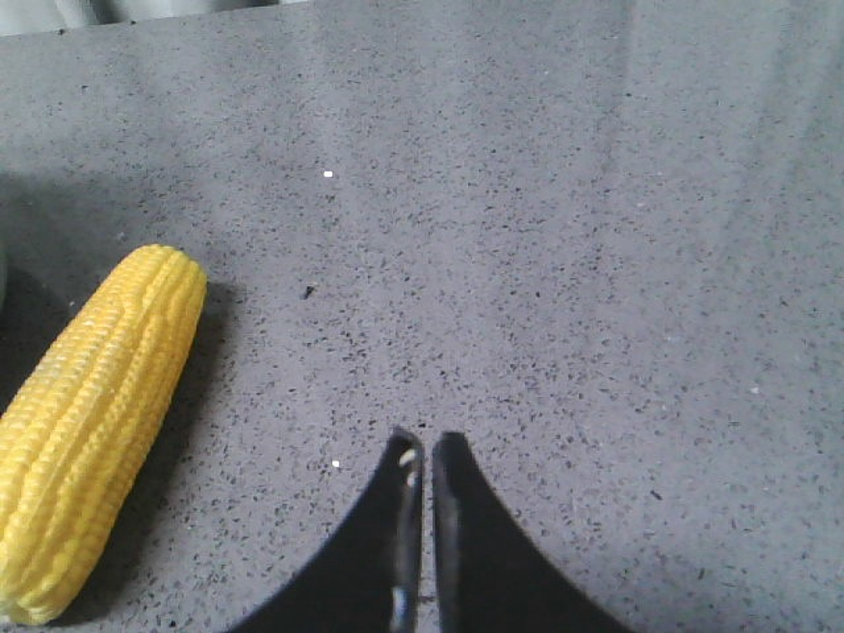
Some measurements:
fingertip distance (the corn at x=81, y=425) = 16 centimeters.
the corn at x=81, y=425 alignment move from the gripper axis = Left: 12 centimeters, down: 5 centimeters.
